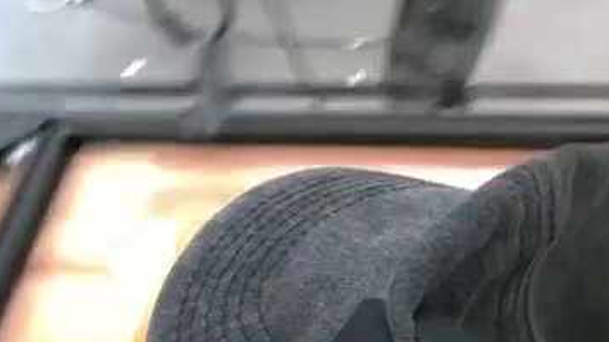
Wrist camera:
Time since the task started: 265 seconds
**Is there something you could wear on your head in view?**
Yes, there is a cap in view.

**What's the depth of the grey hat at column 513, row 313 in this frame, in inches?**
4.5 inches

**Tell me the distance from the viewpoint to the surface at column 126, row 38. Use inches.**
78.1 inches

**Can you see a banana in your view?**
No, there is no banana in view.

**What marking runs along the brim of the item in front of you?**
Several curved rows of stitching run along the brim.

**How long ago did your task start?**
265 seconds ago

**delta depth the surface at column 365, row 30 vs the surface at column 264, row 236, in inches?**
70.2 inches

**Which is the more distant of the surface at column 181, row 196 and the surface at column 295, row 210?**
The surface at column 181, row 196

